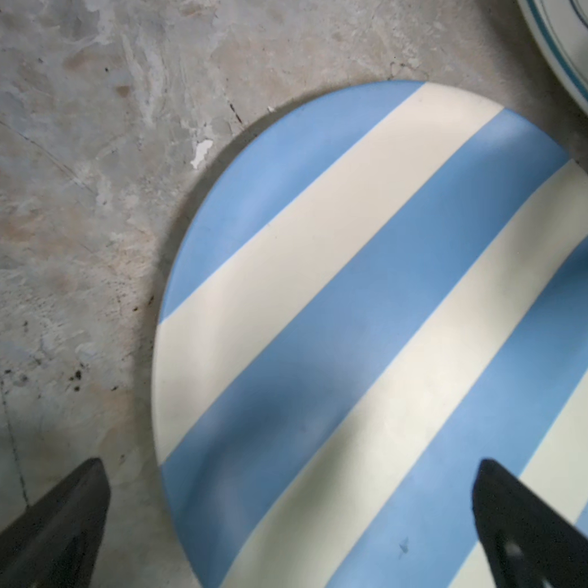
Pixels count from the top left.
(1) Check whether the painted plate seen at [408, 323] sits less than 17 centimetres away from the jaw tips. True or false?
Solution: True.
